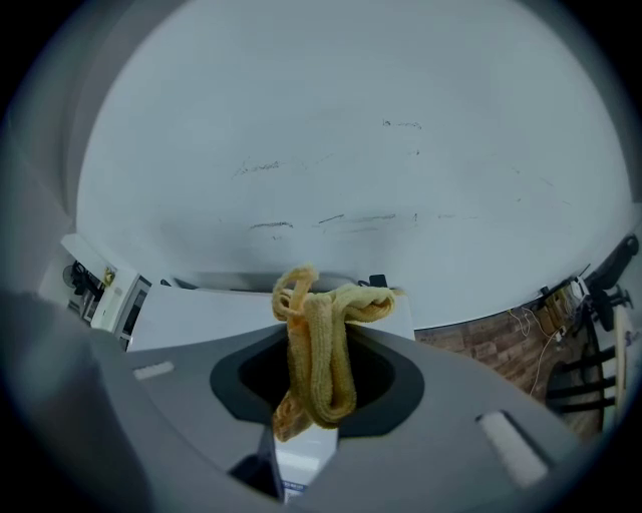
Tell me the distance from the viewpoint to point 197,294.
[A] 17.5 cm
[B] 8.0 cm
A
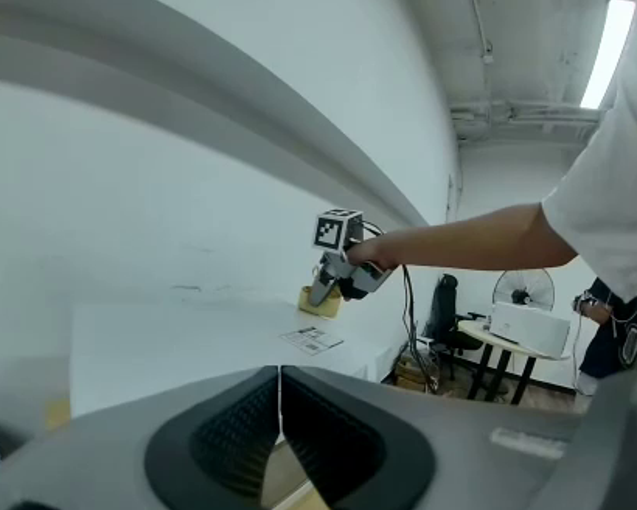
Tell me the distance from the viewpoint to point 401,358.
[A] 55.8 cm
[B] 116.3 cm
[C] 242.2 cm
C
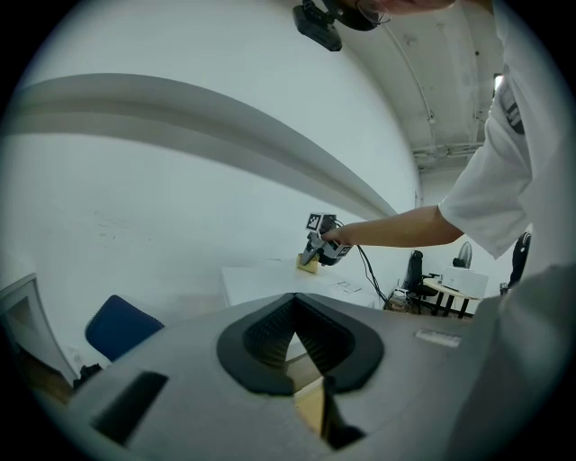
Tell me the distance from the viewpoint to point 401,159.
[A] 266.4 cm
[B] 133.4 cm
B
